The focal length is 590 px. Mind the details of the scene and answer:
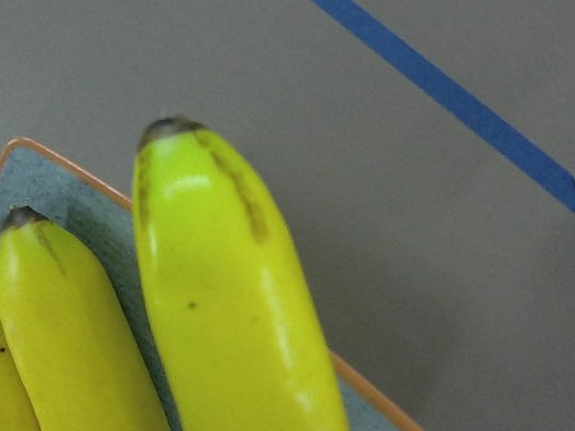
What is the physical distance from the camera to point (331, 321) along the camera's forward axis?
243mm

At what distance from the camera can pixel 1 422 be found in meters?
0.188

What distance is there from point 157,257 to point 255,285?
0.076 feet

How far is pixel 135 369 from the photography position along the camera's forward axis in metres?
0.193

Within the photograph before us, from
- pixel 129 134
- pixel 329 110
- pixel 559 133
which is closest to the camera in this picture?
pixel 559 133

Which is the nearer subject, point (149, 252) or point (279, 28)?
point (149, 252)

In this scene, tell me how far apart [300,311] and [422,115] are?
0.412 feet

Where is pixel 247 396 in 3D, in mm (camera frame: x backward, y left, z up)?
(-130, 9, -40)

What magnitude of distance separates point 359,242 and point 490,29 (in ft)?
0.316

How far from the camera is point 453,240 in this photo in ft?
0.765

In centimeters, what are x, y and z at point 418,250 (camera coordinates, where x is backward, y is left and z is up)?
(-23.6, -5.2, -1.4)

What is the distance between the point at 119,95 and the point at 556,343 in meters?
0.210

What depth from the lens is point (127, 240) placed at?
20.4 centimetres

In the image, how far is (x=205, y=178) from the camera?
13.0 cm

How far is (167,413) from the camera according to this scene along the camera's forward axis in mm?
201

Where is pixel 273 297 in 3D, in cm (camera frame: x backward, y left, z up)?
(-13.6, 0.3, -1.9)

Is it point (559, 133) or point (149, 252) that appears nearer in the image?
point (149, 252)

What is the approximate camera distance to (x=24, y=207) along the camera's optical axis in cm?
19.7

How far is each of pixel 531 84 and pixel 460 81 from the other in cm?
2.5

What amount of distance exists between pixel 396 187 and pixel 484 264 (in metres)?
0.045

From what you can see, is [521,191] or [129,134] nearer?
[521,191]

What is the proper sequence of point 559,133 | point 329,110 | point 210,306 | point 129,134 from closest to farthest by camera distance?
1. point 210,306
2. point 559,133
3. point 329,110
4. point 129,134

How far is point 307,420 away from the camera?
13.2 centimetres
